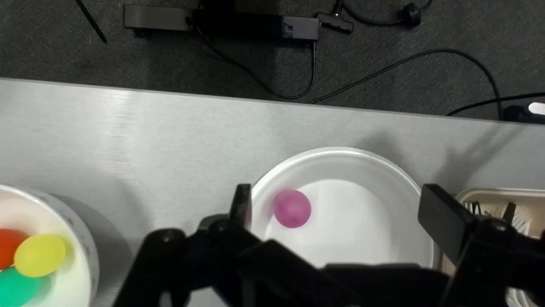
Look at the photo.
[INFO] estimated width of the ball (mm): 41
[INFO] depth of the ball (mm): 318
